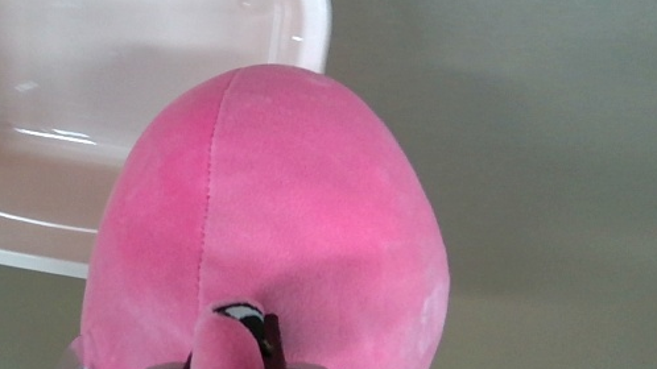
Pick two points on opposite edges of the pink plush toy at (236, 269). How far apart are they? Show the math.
Physical size ≈ 14.8 cm
Endpoints: (82, 342), (418, 184)
Size in pixels = √((418 − 82)² + (342 − 184)²) = 371 px
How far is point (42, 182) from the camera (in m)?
0.42
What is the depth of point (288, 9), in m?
0.40
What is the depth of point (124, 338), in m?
0.18
